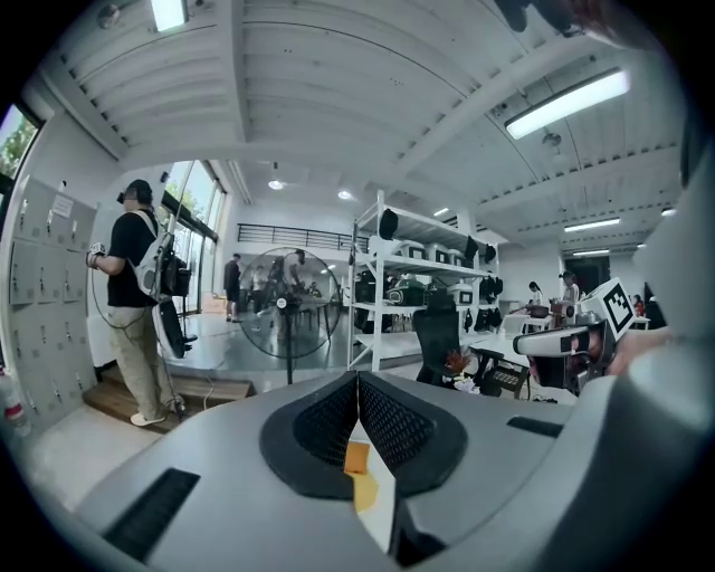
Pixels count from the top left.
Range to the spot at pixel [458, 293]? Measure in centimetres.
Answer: About 174.3 centimetres
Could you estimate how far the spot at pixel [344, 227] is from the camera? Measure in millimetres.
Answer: About 7449 millimetres
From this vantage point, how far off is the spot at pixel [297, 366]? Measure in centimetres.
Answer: About 171.2 centimetres
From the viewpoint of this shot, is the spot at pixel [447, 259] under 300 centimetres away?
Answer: Yep
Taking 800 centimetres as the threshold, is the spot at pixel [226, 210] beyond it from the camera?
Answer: Nope
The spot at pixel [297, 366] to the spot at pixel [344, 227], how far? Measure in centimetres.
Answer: About 679.1 centimetres
